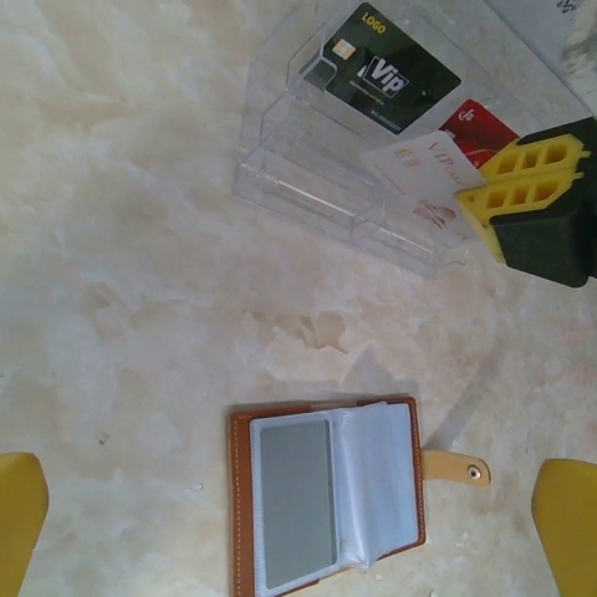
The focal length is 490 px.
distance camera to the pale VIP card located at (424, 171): 24cm.
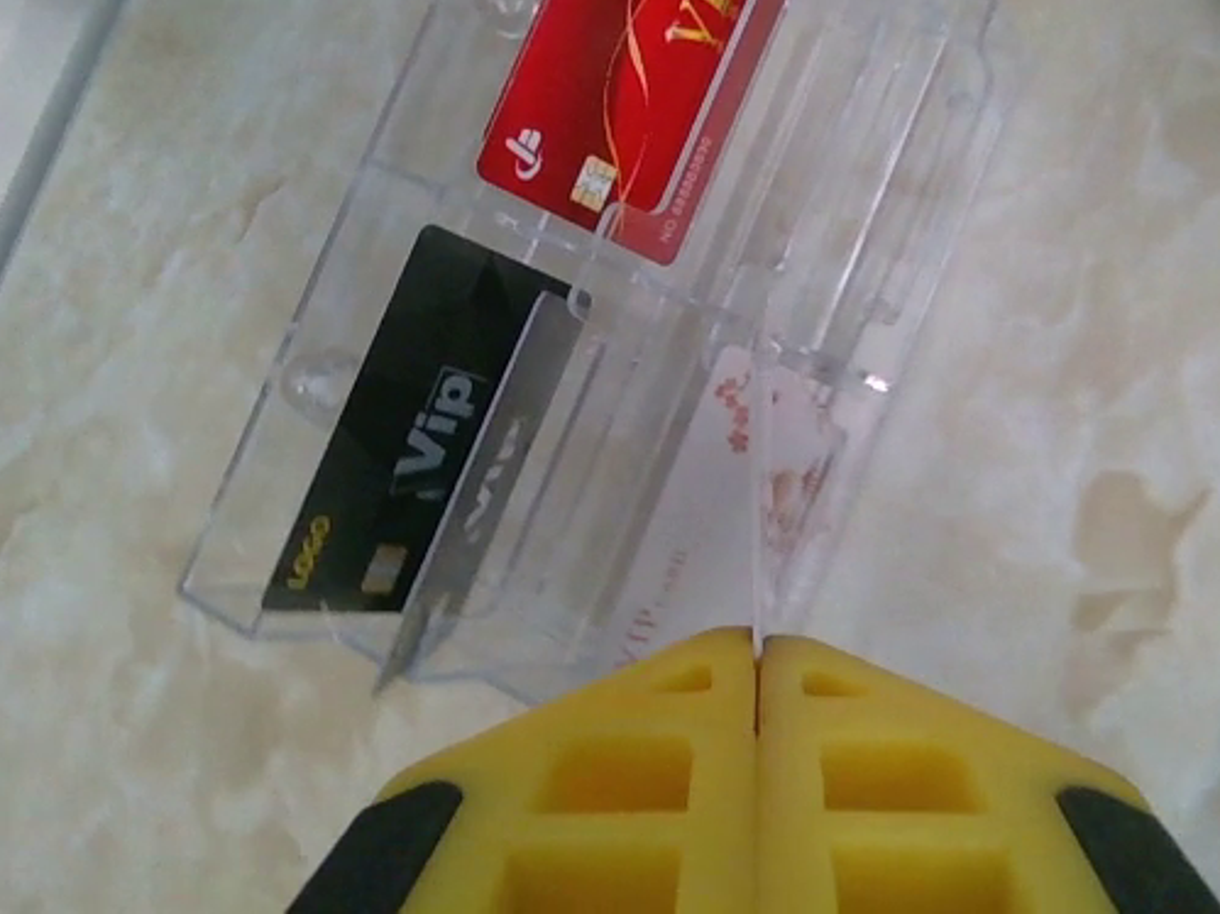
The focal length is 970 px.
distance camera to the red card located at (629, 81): 21cm.
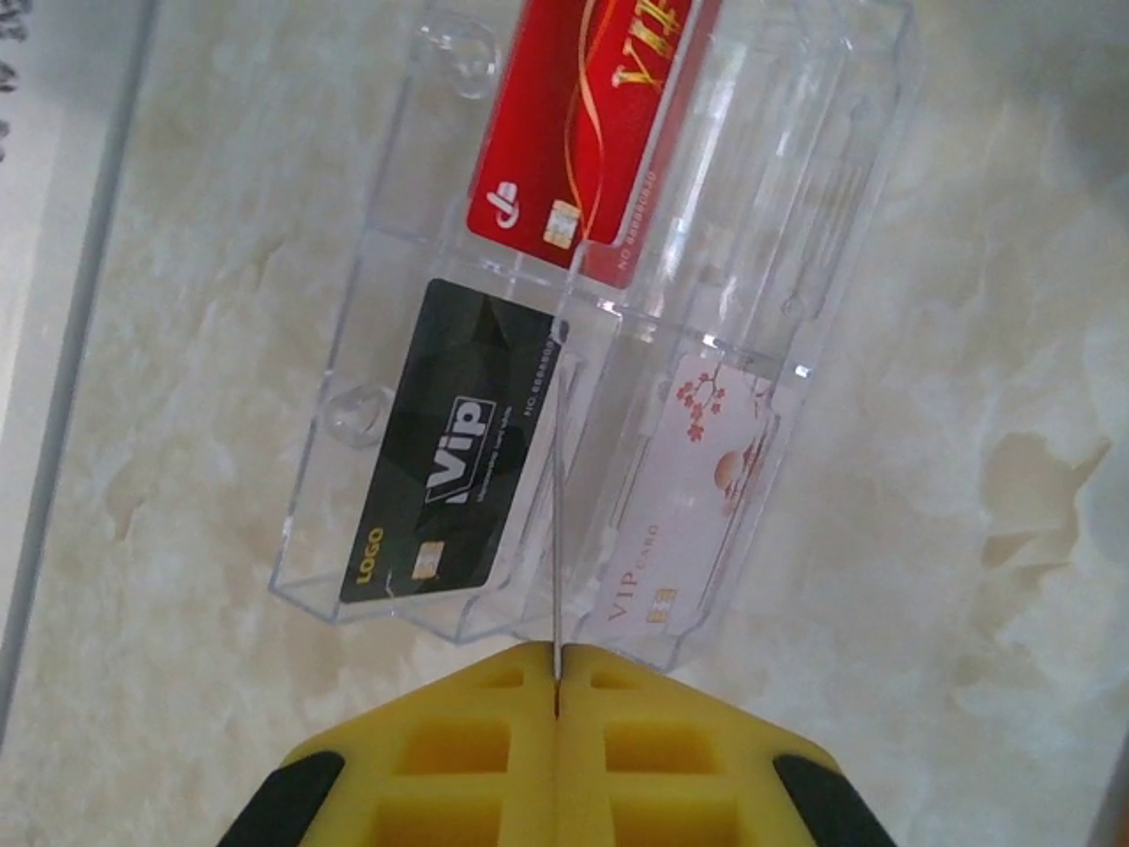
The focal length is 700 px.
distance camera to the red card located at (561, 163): 17cm.
